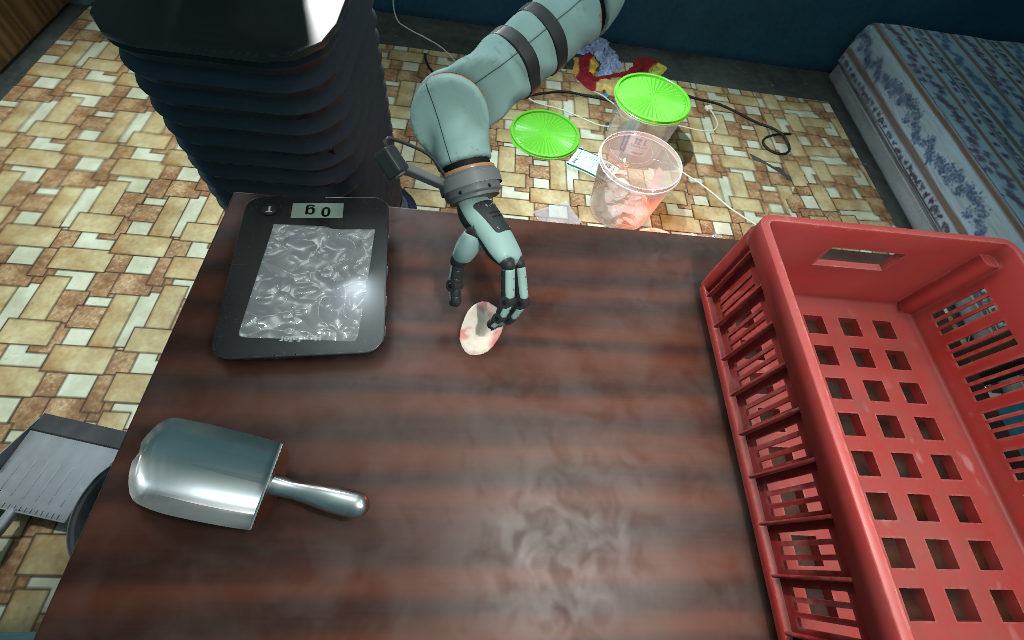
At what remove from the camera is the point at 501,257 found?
42.8cm

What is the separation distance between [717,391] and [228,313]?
1.789 feet

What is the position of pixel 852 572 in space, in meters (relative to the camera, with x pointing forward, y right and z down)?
(0.313, 0.245, 0.182)

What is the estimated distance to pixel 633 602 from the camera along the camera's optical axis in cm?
39.1

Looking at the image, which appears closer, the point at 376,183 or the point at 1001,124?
the point at 376,183

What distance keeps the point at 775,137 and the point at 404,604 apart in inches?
95.21

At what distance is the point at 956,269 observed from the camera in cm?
50.9

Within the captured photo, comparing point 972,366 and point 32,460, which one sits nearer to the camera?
point 972,366

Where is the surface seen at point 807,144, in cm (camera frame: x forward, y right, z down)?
(206.0, 139.8, -83.0)

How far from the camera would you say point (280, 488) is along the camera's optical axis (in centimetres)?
37.6

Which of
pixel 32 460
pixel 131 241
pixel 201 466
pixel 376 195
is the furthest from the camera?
pixel 131 241

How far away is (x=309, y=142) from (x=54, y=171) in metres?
1.464

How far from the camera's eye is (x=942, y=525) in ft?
1.462

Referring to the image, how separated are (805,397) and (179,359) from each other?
0.596 m

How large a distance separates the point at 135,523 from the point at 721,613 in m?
0.523

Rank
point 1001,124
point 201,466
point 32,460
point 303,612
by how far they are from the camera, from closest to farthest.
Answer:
point 303,612, point 201,466, point 32,460, point 1001,124

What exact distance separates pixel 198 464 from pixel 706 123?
2296 millimetres

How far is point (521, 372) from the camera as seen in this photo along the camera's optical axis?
0.485 meters

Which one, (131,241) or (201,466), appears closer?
(201,466)

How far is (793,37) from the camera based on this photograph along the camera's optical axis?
7.367ft

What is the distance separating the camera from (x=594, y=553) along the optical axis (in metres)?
0.406

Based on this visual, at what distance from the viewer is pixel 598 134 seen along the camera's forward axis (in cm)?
191.6

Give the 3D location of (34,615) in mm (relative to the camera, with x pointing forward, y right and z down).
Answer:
(930, -1020, 631)
